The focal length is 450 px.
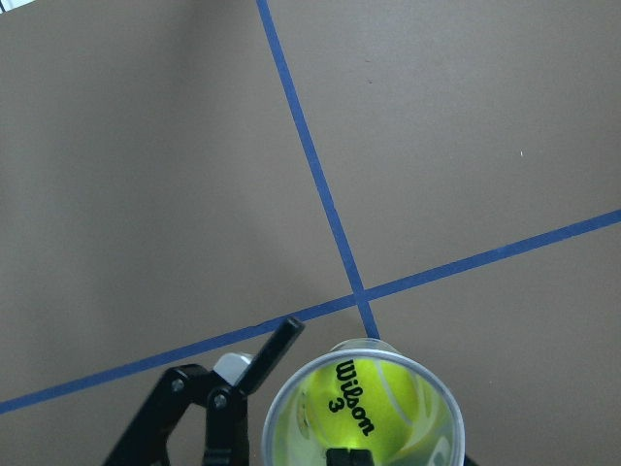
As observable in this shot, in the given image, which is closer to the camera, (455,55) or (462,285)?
(462,285)

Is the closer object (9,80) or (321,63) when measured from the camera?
(321,63)

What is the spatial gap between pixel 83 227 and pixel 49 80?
16.4 cm

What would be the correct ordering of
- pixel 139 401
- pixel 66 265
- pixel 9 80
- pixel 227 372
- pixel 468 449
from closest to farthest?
1. pixel 227 372
2. pixel 468 449
3. pixel 139 401
4. pixel 66 265
5. pixel 9 80

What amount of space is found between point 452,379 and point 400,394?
22.2 cm

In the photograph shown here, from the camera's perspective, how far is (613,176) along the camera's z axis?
1.246ft

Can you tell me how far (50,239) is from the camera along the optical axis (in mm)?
437

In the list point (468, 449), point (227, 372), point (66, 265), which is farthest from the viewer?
point (66, 265)

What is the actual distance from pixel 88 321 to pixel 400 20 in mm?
409

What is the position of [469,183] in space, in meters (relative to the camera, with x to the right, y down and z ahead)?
(0.139, -0.042, 0.394)

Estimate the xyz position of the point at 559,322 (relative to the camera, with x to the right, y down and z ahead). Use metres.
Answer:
(0.205, 0.075, 0.368)

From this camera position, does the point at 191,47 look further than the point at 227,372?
Yes

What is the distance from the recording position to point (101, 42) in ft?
1.513

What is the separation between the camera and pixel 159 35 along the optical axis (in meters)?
0.454

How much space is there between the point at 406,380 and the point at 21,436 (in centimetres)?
40.9

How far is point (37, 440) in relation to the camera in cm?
41.0

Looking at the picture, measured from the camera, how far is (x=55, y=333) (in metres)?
0.422

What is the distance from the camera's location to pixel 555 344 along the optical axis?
367 millimetres

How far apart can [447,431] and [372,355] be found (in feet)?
0.137

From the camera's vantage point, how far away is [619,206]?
0.376 meters

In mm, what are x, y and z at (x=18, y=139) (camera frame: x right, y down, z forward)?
(-299, -94, 457)

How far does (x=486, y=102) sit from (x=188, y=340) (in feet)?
1.128

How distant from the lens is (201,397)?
0.221 m
